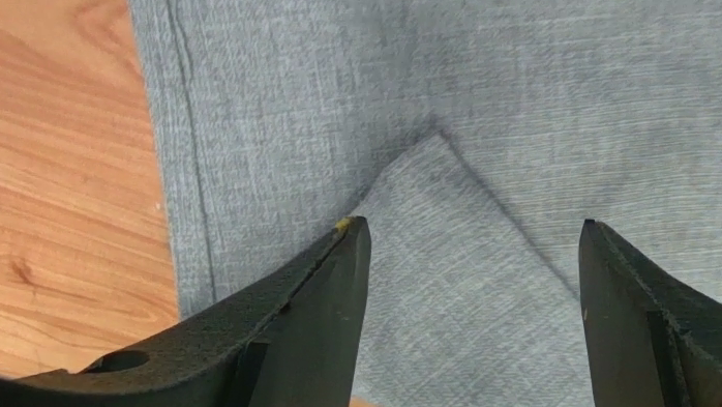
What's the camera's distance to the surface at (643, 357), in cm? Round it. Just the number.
9

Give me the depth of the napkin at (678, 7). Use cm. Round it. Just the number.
17

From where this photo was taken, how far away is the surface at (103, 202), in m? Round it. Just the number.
0.21

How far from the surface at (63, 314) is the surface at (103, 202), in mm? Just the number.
41

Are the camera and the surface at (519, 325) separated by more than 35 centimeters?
No.

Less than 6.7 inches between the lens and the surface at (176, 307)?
No.

